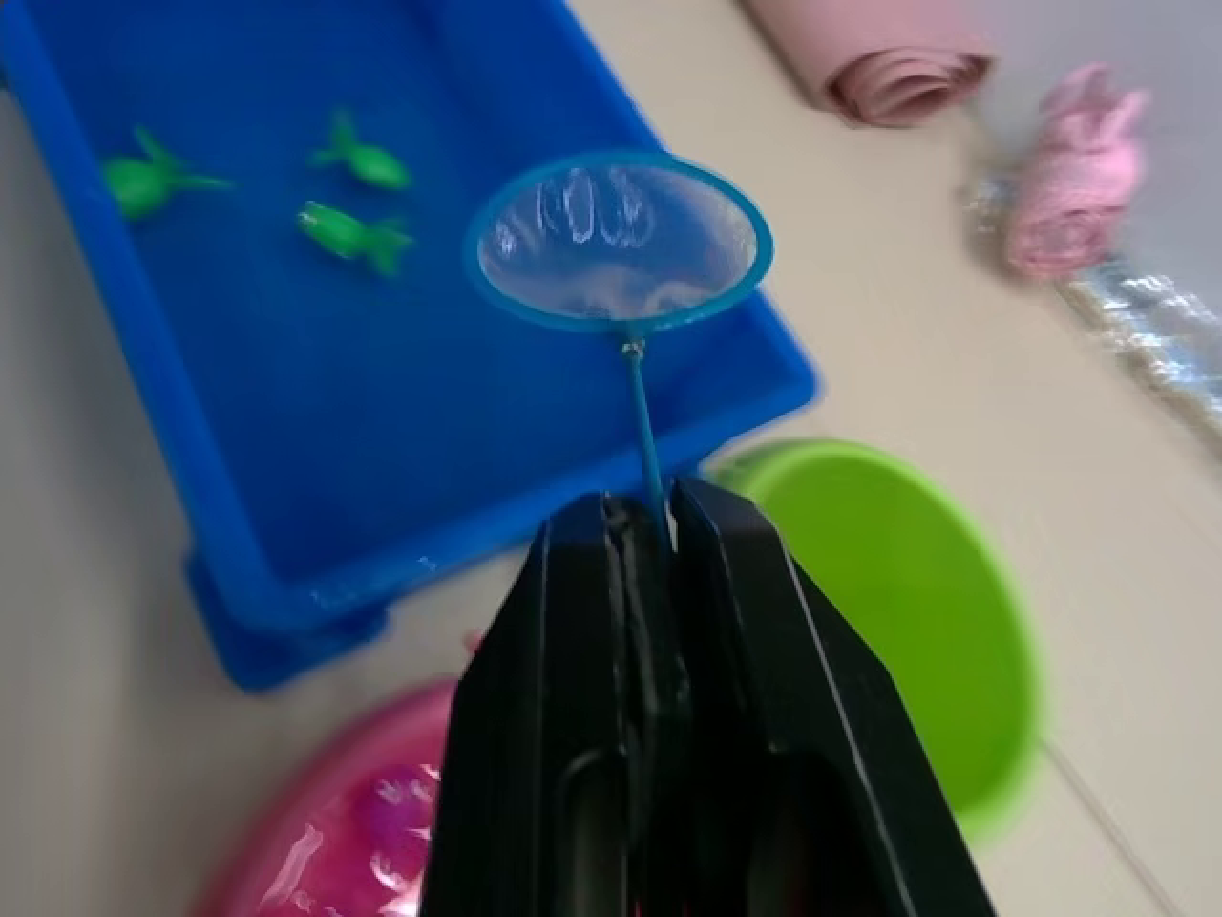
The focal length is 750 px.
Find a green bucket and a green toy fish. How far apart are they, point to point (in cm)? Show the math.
Green bucket: at (860, 491), depth ≈ 23.7 cm
Green toy fish: at (371, 163), depth ≈ 30.1 cm
Offset across the image ≈ 21.9 cm
Depth offset = 30.1 − 23.7 = 6.4 cm
Total distance = √(offset across the image² + depth offset²) = √(21.9² + 6.4²) = 22.8 cm
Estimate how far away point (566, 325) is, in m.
0.182
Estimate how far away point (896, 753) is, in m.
0.058
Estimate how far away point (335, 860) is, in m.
0.187
